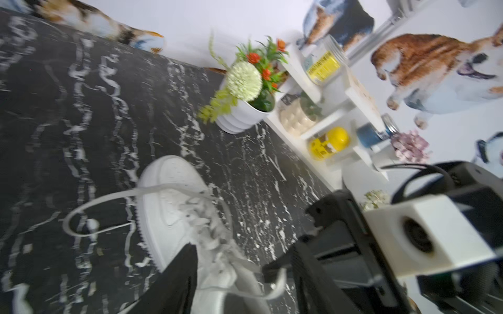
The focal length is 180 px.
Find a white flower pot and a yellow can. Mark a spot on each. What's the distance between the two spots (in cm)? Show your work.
White flower pot: at (385, 157), depth: about 47.3 cm
Yellow can: at (332, 142), depth: about 54.6 cm
Gap in the image plane: about 11.4 cm
Depth gap = 54.6 - 47.3 = 7.3 cm
Straight-line distance = sqrt(gap in the image plane^2 + depth gap^2) = sqrt(11.4^2 + 7.3^2) = 13.5 cm
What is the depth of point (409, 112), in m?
0.590
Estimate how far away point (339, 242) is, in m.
0.151
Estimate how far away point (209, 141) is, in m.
0.393
